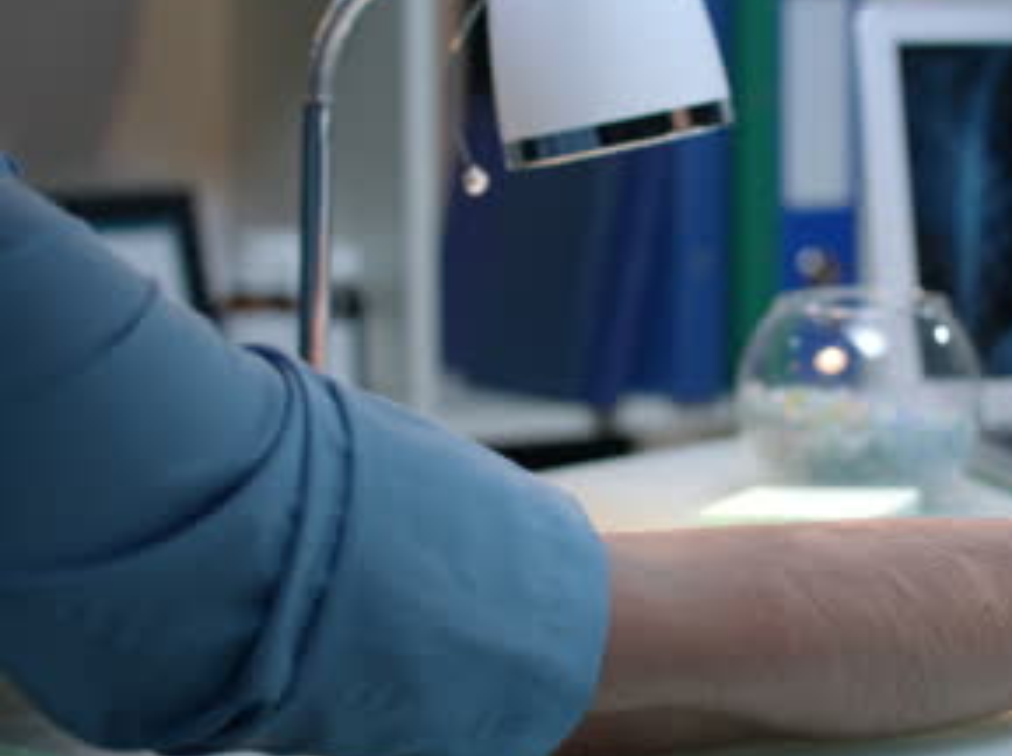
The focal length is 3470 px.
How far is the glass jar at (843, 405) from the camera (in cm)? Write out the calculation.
Endpoints: (735, 396), (980, 394)
Real size ≈ 12.7 cm
Apparent size = √((980 - 735)² + (396 - 394)²) = 245 px
Distance = focal length × real size / apparent size = 3470 × 12.7 / 245 = 179.9 cm
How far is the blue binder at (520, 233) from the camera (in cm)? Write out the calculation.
Endpoints: (489, 103), (468, 380)
Real size ≈ 19.1 cm
Apparent size = √((489 - 468)² + (380 - 103)²) = 278 px
Distance = focal length × real size / apparent size = 3470 × 19.1 / 278 = 238.4 cm
